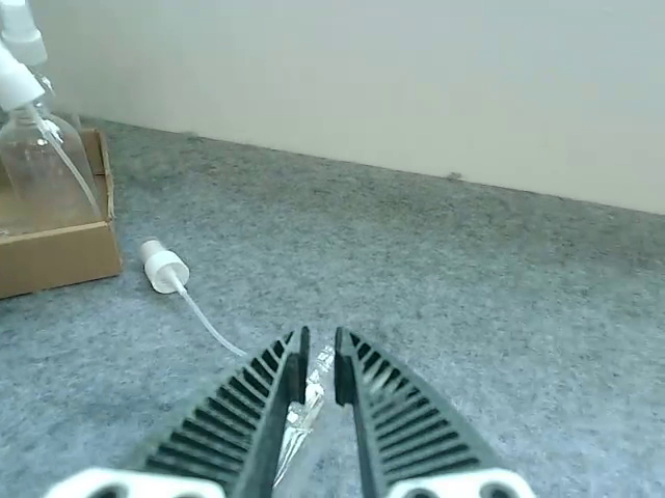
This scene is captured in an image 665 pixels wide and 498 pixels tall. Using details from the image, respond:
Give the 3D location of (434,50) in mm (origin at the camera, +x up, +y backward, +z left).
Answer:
(165, -389, -75)

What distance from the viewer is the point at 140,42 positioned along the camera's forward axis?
44.1 cm

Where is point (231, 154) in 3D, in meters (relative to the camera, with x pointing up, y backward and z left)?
(0.092, -0.453, 0.110)

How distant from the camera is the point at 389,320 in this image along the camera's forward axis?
0.29m

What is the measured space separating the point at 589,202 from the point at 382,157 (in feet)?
0.63

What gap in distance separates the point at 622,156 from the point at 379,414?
40.6cm

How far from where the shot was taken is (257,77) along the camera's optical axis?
1.430 feet

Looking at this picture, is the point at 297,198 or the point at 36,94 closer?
the point at 36,94

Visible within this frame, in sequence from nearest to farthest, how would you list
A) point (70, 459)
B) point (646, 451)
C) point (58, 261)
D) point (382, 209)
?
1. point (70, 459)
2. point (646, 451)
3. point (58, 261)
4. point (382, 209)

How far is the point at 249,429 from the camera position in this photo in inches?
3.55

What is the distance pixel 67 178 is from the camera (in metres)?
0.28

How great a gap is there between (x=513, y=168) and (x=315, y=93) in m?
0.20

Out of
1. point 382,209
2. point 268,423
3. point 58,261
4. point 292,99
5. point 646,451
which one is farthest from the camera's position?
point 292,99

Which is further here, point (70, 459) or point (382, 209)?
point (382, 209)

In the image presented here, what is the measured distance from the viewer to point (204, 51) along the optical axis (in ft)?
1.42

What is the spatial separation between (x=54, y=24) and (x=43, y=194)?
0.904 ft

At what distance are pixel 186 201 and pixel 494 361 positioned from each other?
262 millimetres

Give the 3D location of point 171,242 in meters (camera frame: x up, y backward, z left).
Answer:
(0.005, -0.336, 0.123)

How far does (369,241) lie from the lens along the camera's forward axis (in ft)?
1.16

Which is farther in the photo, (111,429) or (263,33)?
(263,33)

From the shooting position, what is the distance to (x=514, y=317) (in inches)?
11.79

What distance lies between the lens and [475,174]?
1.461 ft

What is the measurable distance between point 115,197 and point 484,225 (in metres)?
0.30
